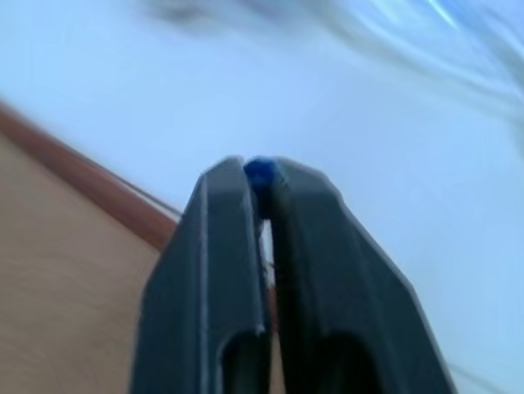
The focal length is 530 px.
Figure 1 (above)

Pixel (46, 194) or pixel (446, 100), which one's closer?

pixel (46, 194)

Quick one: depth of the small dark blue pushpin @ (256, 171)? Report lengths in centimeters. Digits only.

9.1

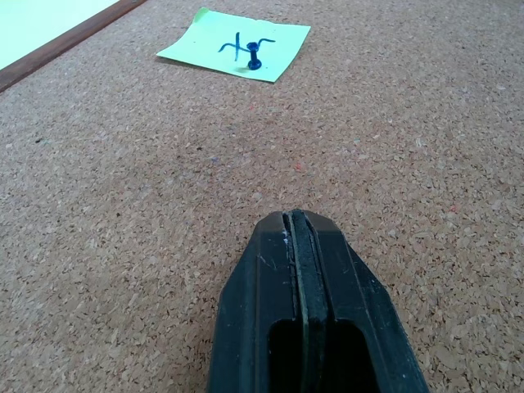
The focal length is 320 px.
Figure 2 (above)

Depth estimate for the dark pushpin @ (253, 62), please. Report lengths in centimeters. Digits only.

17.3

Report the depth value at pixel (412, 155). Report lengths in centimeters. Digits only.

12.6

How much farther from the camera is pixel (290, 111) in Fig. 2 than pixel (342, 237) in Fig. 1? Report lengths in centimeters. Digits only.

7.7

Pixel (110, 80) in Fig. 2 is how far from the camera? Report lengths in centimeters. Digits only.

17.8

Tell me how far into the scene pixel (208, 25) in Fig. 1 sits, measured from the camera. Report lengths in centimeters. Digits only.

42.7

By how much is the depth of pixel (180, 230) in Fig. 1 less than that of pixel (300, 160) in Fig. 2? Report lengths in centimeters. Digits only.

5.3

